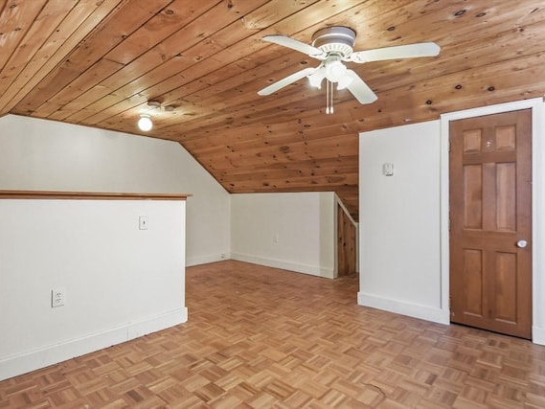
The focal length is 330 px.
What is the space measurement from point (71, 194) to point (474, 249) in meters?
3.18

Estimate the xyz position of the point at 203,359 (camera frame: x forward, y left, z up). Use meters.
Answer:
(2.34, 0.48, -1.08)

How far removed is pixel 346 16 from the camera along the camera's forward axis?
166 centimetres

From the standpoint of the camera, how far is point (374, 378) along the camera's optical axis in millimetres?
2056

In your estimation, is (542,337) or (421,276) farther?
(421,276)

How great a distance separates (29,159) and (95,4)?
314 cm

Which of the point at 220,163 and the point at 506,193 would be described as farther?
the point at 220,163

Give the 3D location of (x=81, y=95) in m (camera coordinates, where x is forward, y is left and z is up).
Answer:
(2.98, 1.68, 0.96)

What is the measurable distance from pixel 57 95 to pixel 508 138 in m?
3.80

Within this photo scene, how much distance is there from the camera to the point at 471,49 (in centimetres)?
196

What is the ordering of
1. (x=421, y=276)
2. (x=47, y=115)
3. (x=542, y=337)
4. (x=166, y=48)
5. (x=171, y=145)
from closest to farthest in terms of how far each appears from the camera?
1. (x=166, y=48)
2. (x=542, y=337)
3. (x=421, y=276)
4. (x=47, y=115)
5. (x=171, y=145)

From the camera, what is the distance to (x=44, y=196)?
228 cm

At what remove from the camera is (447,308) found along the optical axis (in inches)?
115

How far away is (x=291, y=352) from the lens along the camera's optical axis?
7.91 feet

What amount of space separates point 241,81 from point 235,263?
365 cm

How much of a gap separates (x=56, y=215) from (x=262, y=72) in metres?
1.76

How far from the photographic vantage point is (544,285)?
2.46m

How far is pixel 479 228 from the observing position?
2.75 m

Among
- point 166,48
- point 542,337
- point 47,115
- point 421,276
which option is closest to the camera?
point 166,48

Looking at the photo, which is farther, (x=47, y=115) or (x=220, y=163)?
(x=220, y=163)

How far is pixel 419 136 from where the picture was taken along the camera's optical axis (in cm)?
303

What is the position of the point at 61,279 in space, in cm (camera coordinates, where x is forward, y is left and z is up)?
(235, 146, -52)

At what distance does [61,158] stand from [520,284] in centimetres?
488
